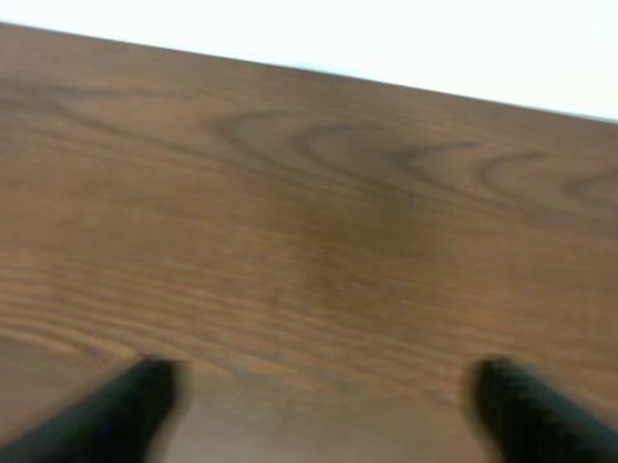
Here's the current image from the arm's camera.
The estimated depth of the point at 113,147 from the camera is 447 mm.
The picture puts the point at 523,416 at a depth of 74 mm.
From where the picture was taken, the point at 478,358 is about 379 mm away.
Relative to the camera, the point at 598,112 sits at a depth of 487 mm.
